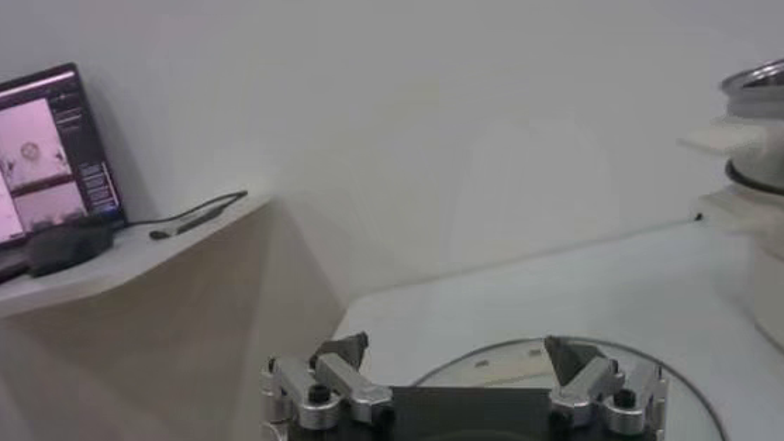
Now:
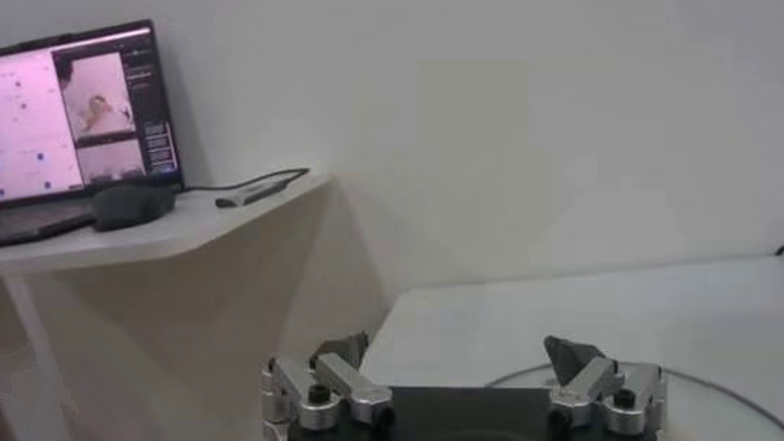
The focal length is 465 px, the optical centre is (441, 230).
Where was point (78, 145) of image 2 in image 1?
[14, 194]
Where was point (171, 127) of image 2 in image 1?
[107, 166]
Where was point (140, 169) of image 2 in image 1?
[81, 211]
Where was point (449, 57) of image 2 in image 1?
[370, 69]
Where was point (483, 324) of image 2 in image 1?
[428, 320]
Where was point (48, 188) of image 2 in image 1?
out of view
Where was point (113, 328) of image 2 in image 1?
[76, 371]
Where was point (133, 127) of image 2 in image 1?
[68, 170]
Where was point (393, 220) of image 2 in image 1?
[338, 231]
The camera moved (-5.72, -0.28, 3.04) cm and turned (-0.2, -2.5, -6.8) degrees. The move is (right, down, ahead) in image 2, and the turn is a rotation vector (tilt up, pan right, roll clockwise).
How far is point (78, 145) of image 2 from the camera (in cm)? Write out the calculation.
Same point in image 1: (14, 194)
Lens distortion: small
With the camera's turn undone = (14, 194) rotated by (0.2, 2.5, 6.8) degrees = (57, 146)
Shift in x = 57 - 78 = -21 px
Pixels from centre = 57 - 441 = -384 px
Depth = (focal length * move right - pixels from centre * move ahead) / shift = (465 * (-5.72) - (-384) * 3.04) / (-21) = (-2659.8 - (-1167.36)) / (-21) = -1492.44 / (-21) = 71.1 cm
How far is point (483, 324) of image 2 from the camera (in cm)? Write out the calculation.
Same point in image 1: (428, 320)
Lens distortion: small
With the camera's turn undone = (428, 320) rotated by (0.2, 2.5, 6.8) degrees = (438, 317)
Shift in x = 438 - 483 = -45 px
Pixels from centre = 438 - 441 = -3 px
Depth = (focal length * move right - pixels from centre * move ahead) / shift = (465 * (-5.72) - (-3) * 3.04) / (-45) = (-2659.8 - (-9.12)) / (-45) = -2650.68 / (-45) = 58.9 cm
